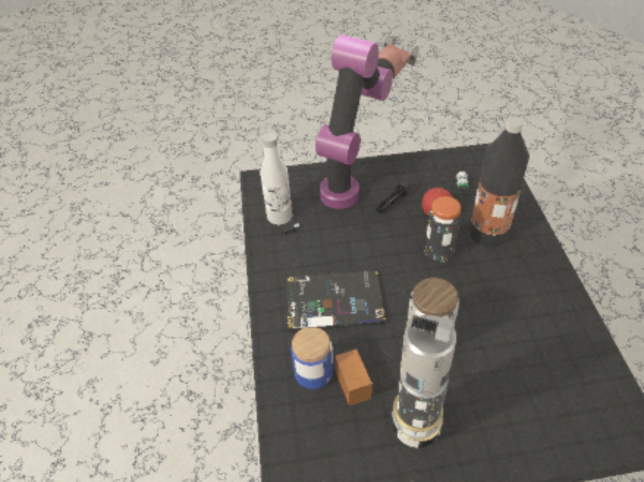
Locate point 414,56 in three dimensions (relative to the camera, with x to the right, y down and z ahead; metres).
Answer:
(0.238, -0.475, 1.525)

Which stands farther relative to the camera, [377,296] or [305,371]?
[377,296]

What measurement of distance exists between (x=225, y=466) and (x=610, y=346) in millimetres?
1168

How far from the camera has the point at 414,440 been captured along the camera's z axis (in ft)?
3.267

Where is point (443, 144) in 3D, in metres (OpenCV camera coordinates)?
(0.576, -0.458, 2.787)

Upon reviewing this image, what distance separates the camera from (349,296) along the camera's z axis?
4.062 ft

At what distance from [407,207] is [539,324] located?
1.393 feet

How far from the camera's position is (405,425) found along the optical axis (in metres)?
0.975

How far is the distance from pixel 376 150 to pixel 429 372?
203.2 cm

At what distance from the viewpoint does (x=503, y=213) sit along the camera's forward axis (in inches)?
49.31

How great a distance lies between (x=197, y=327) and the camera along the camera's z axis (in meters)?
2.130

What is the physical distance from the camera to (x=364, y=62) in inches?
48.68

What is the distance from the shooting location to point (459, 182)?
144.9 centimetres

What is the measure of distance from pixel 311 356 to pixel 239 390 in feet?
3.264

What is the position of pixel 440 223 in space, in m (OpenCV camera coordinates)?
(0.246, -0.036, 1.216)

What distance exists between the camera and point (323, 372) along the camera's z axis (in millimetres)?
1070

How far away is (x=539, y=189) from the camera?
100.33 inches

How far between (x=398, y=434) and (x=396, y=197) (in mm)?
604

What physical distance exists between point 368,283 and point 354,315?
9.0cm
